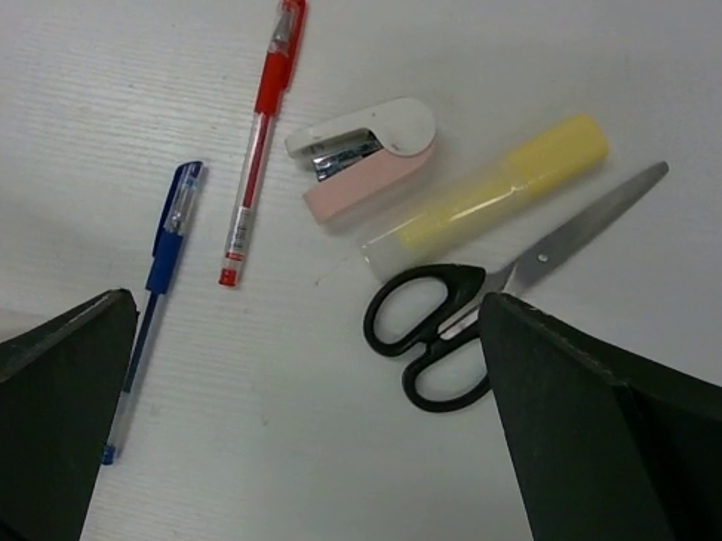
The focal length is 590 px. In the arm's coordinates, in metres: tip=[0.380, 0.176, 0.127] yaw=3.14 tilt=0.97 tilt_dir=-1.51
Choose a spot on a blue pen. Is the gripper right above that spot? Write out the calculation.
Blue pen: at (178, 209)
Going straight down, the gripper lands at: (334, 296)
Error right in the picture ~ -0.073 m
Error up in the picture ~ 0.042 m
Picture right, in the arm's axes = (cos(yaw), sin(yaw)) = (cos(3.14), sin(3.14)) = (-1.000, 0.002)
Picture up, in the arm's axes = (-sin(yaw), cos(yaw)) = (-0.002, -1.000)
Move = error right * picture right + error up * picture up = -0.073 * (-1.000, 0.002) + 0.042 * (-0.002, -1.000) = (0.073, -0.042) m
New position = tip + move = (0.380, 0.176) + (0.073, -0.042) = (0.453, 0.134) m
Length of the move = sqrt(0.073**2 + (-0.042)**2) = 0.084 m
Lined up (within 0.02 m)? 0.084 >= 0.02, so no
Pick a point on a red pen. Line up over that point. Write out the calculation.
Red pen: at (283, 46)
Going straight down, the gripper lands at: (334, 296)
Error right in the picture ~ -0.022 m
Error up in the picture ~ 0.119 m
Picture right, in the arm's axes = (cos(yaw), sin(yaw)) = (cos(3.14), sin(3.14)) = (-1.000, 0.002)
Picture up, in the arm's axes = (-sin(yaw), cos(yaw)) = (-0.002, -1.000)
Move = error right * picture right + error up * picture up = -0.022 * (-1.000, 0.002) + 0.119 * (-0.002, -1.000) = (0.022, -0.119) m
New position = tip + move = (0.380, 0.176) + (0.022, -0.119) = (0.402, 0.057) m
Length of the move = sqrt(0.022**2 + (-0.119)**2) = 0.121 m
Lined up to begin with (within 0.02 m)? 0.121 >= 0.02, so no
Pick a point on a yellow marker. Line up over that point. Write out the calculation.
Yellow marker: at (564, 151)
Going straight down, the gripper lands at: (334, 296)
Error right in the picture ~ 0.101 m
Error up in the picture ~ 0.062 m
Picture right, in the arm's axes = (cos(yaw), sin(yaw)) = (cos(3.14), sin(3.14)) = (-1.000, 0.002)
Picture up, in the arm's axes = (-sin(yaw), cos(yaw)) = (-0.002, -1.000)
Move = error right * picture right + error up * picture up = 0.101 * (-1.000, 0.002) + 0.062 * (-0.002, -1.000) = (-0.101, -0.062) m
New position = tip + move = (0.380, 0.176) + (-0.101, -0.062) = (0.279, 0.114) m
Length of the move = sqrt((-0.101)**2 + (-0.062)**2) = 0.119 m
Lined up to begin with (within 0.02 m)? 0.119 >= 0.02, so no
